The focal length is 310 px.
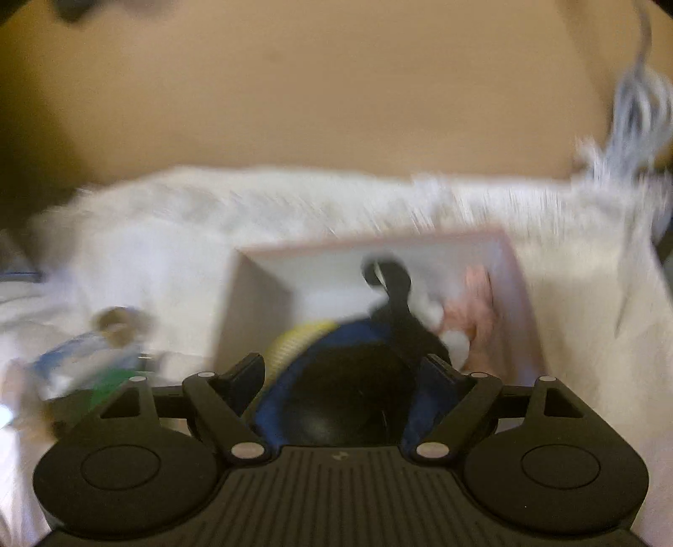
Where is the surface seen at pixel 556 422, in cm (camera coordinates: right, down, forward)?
(5.4, 3.4, 5.4)

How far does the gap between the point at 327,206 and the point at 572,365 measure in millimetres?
242

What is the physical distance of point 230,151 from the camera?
0.841 ft

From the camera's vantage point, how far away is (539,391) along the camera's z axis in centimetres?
7.1

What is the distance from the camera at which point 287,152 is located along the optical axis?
0.252m

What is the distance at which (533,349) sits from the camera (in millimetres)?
166

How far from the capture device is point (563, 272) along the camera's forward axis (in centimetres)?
22.2

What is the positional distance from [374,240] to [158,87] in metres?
0.234

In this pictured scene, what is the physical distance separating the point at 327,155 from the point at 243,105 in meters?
0.084

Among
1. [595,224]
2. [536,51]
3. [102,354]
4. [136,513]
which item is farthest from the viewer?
[102,354]

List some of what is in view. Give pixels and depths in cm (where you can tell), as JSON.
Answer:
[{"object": "black-and-blue pouch", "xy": [349, 396]}, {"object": "pink box", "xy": [379, 248], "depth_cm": 21.8}]

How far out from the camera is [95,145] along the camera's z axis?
25.5 cm

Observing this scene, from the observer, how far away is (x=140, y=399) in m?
0.067

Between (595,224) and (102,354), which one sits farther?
(102,354)

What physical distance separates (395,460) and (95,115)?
0.382 metres

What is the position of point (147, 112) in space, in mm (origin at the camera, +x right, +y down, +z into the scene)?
(-177, -161, 224)

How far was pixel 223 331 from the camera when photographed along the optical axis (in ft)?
0.641

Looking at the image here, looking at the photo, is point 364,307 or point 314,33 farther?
point 364,307
